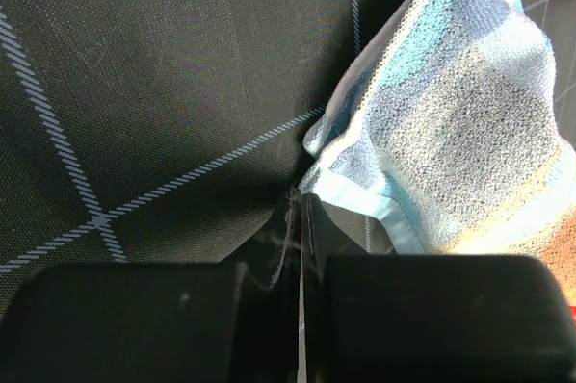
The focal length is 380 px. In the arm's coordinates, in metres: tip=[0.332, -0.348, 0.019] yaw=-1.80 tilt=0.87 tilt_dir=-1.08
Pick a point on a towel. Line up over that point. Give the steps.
Towel: at (435, 141)
Where the gripper would land: (291, 195)
Gap right in the image: about 0.052 m
Gap up in the image: about 0.019 m
Image right, in the arm's axes = (cos(yaw), sin(yaw)) = (cos(-1.80), sin(-1.80)) = (-0.227, -0.974)
Image up, in the arm's axes = (-sin(yaw), cos(yaw)) = (0.974, -0.227)
Move = gap right * image right + gap up * image up = 0.052 * (-0.227, -0.974) + 0.019 * (0.974, -0.227) = (0.007, -0.055) m
New position = tip + move = (0.332, -0.348) + (0.007, -0.055) = (0.339, -0.403) m
Length of the move = sqrt(0.007^2 + (-0.055)^2) = 0.055 m
Already lined up (within 0.02 m)? 0.055 >= 0.02, so no
